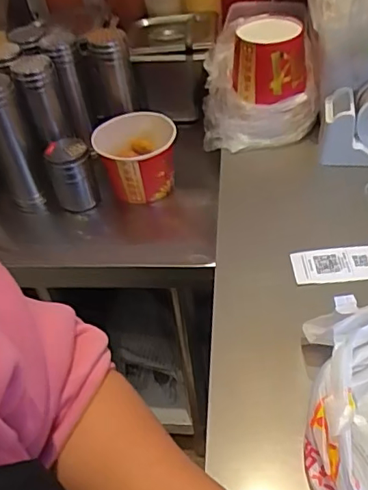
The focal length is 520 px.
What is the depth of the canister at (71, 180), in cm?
84.3
